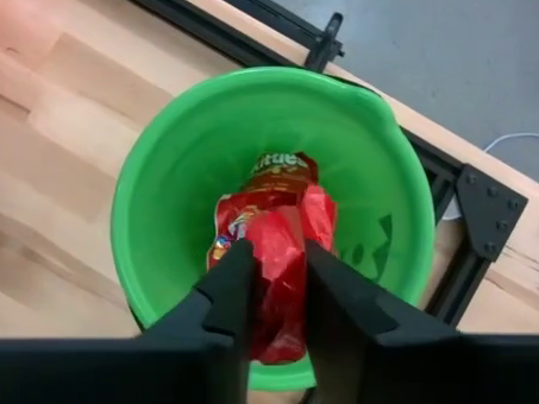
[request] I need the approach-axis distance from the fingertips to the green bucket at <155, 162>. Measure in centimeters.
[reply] Roughly 10.8 cm ahead of the tips.
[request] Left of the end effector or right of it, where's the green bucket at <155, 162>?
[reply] Confirmed: left.
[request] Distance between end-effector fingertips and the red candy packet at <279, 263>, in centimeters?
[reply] Something like 2.0 cm.
